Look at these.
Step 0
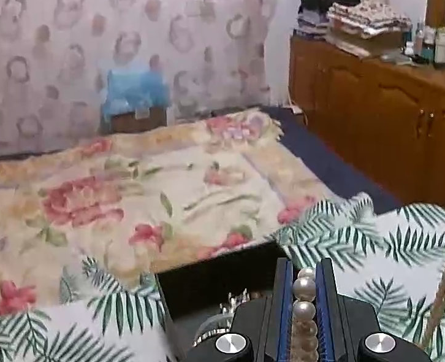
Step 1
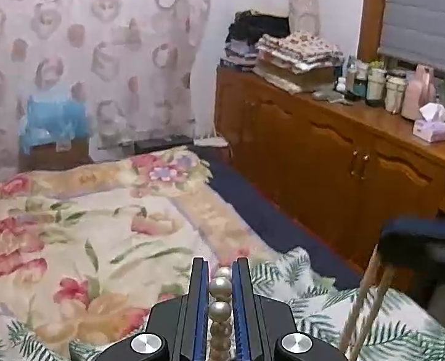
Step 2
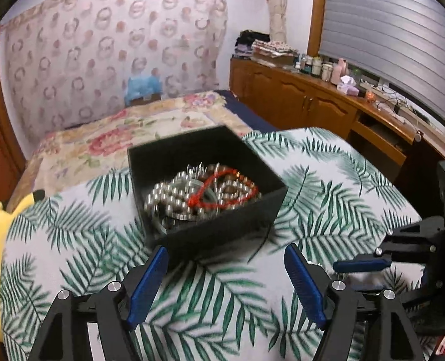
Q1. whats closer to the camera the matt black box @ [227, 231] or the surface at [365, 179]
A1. The matt black box @ [227, 231] is the nearer one.

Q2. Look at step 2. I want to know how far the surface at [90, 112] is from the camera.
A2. About 1.50m.

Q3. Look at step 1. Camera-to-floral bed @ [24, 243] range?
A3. I'd say 0.96m.

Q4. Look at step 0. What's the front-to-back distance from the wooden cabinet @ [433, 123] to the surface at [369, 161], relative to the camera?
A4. The surface at [369, 161] is 0.44m farther back.

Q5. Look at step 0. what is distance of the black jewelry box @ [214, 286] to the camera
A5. Estimated at 0.37m.

